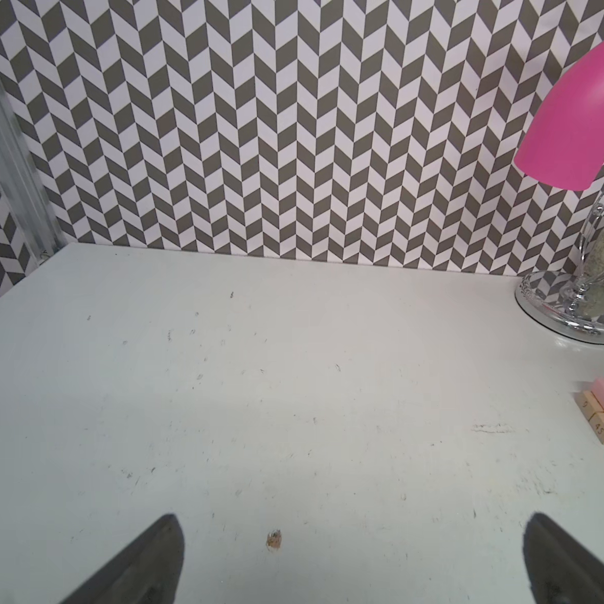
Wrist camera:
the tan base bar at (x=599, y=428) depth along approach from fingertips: 18.9 centimeters.
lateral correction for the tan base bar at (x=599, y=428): Right 24.0 centimeters.
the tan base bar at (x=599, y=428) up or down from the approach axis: Down.
